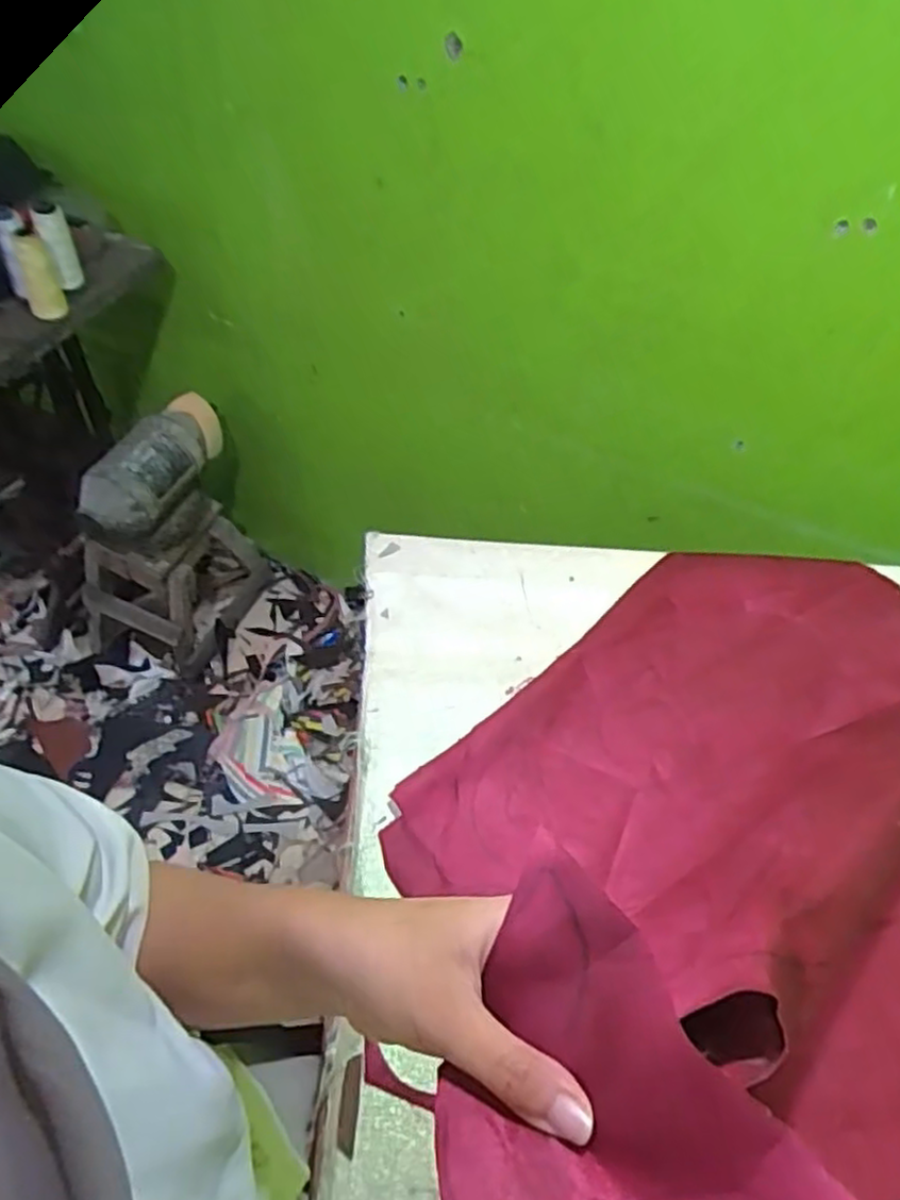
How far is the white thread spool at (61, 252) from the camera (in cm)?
99.2
